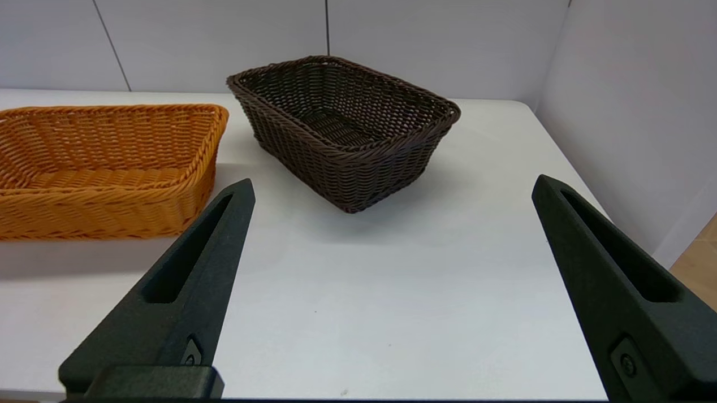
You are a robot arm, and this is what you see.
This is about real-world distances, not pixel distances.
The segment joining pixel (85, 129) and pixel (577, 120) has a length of 68.3 centimetres.
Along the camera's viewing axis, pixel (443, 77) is 65.5 centimetres out.
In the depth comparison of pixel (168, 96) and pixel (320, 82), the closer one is pixel (320, 82).
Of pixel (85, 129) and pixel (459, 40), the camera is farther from pixel (459, 40).
